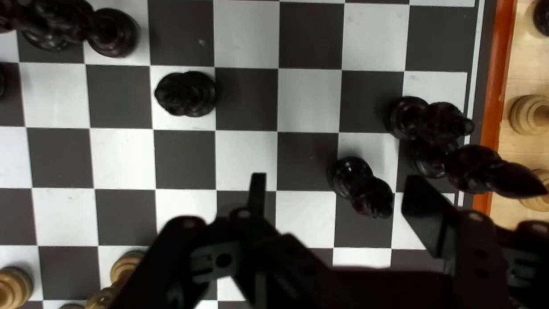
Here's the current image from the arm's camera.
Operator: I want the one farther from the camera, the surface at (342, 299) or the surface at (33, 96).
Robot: surface at (33, 96)
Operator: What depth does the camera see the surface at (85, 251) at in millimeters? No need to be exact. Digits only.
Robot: 225
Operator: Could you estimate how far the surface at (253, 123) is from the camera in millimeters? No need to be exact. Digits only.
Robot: 212
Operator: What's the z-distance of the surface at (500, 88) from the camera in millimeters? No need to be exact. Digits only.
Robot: 216
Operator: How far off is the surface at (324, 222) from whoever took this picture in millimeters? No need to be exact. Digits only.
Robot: 223
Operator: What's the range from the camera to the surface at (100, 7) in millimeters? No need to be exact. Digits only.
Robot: 199
